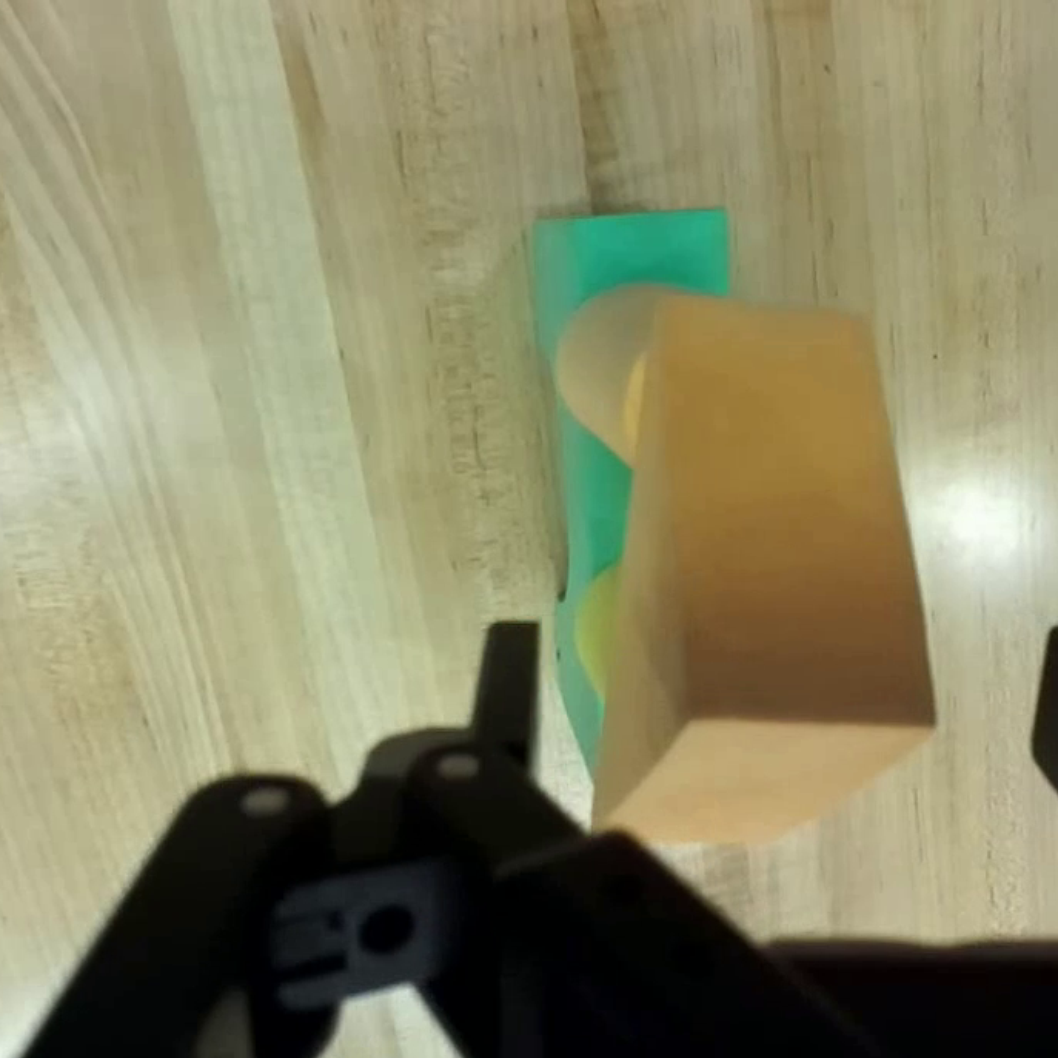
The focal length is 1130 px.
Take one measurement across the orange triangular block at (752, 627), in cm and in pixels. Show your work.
Physical size ≈ 9.2 cm
Edge pixels: (725, 297), (770, 839)
Size in the image = √((770 − 725)² + (839 − 297)²) = 544 px
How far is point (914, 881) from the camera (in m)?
0.425
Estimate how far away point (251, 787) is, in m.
0.110
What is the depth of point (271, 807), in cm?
10.9
